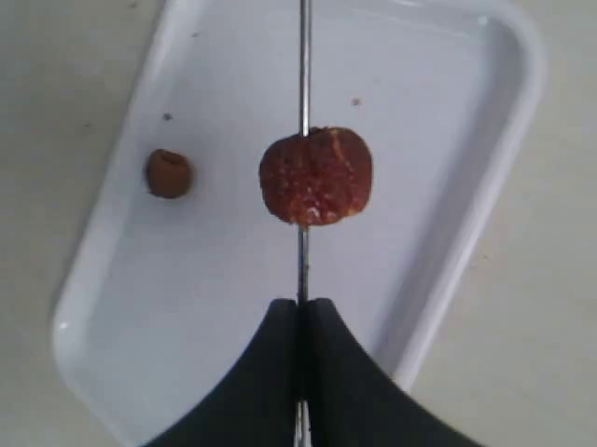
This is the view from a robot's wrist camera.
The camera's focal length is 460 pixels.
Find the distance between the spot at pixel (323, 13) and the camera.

~8.4 in

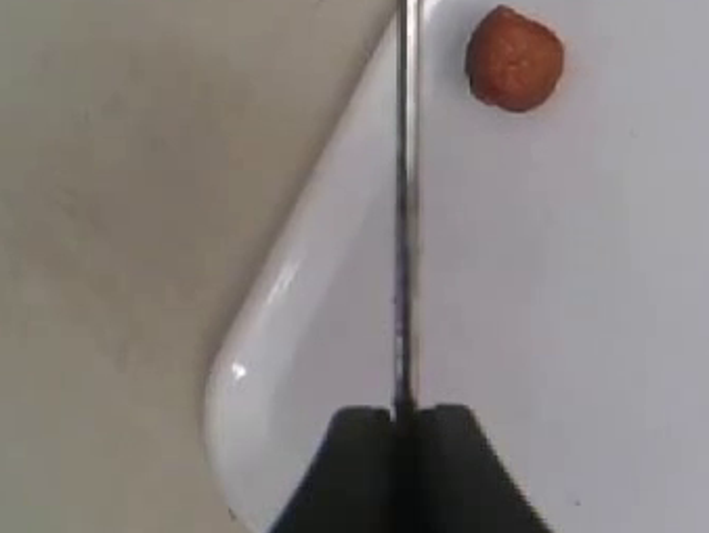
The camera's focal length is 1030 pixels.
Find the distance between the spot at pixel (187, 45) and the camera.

~14.2 in

